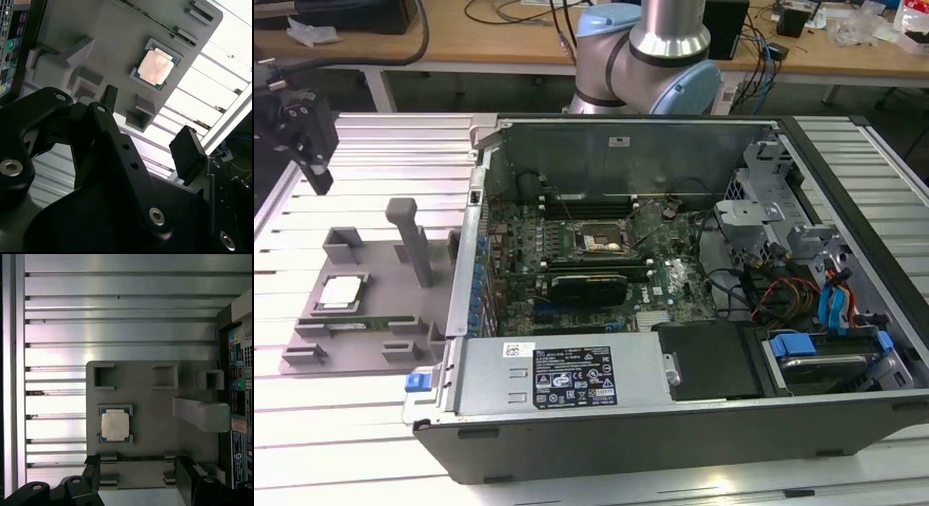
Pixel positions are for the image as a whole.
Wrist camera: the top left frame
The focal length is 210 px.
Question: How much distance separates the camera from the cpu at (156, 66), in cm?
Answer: 30 cm

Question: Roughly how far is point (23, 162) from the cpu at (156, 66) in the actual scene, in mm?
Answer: 265 mm

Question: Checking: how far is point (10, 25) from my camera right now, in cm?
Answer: 25 cm

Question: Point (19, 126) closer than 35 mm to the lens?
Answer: no

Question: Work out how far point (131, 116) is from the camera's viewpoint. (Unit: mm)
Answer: 344 mm

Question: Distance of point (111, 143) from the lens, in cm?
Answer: 8 cm

